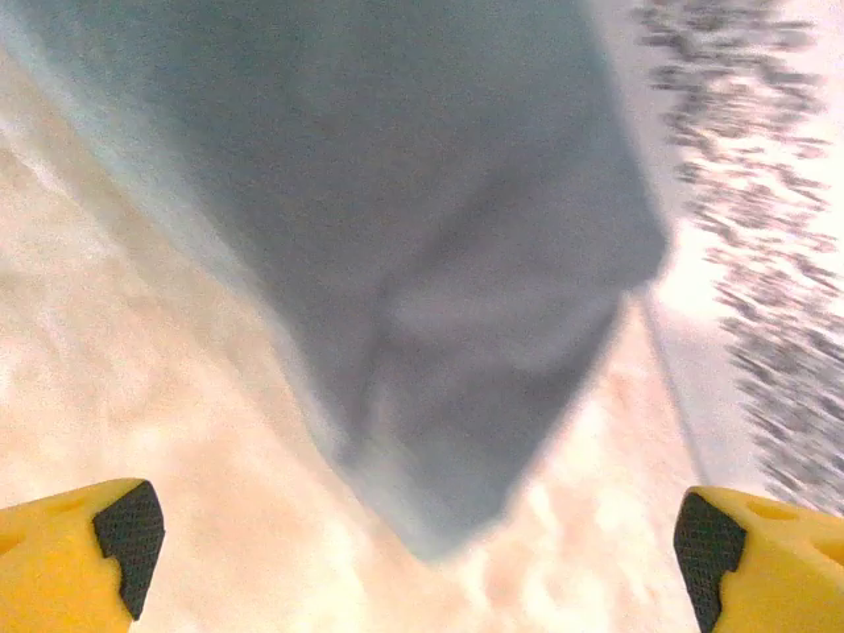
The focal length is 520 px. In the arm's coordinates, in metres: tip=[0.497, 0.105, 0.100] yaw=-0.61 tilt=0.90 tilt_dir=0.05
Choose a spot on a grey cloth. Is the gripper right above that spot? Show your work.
Grey cloth: pixel (409, 170)
Where the gripper would land: (209, 441)
Error right in the image ≈ 0.046 m
Error up in the image ≈ 0.086 m
Image right, in the arm's axes = (cos(yaw), sin(yaw)) = (cos(-0.61), sin(-0.61)) = (0.820, -0.573)
Image up, in the arm's axes = (-sin(yaw), cos(yaw)) = (0.573, 0.820)
Move = error right × image right + error up × image up = 0.046 × (0.820, -0.573) + 0.086 × (0.573, 0.820) = (0.087, 0.044) m
New position = tip + move = (0.497, 0.105) + (0.087, 0.044) = (0.584, 0.149) m
Length of the move = √(0.087² + 0.044²) = 0.097 m
Lined up (within 0.02 m)? 0.097 ≥ 0.02, so no
